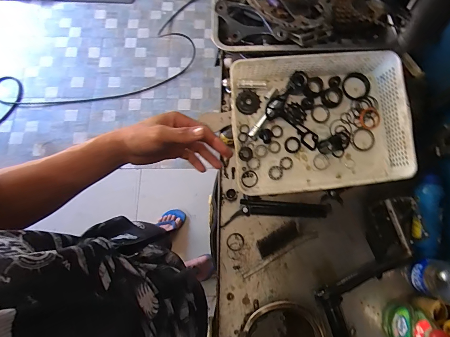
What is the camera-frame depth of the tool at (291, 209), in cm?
58.9
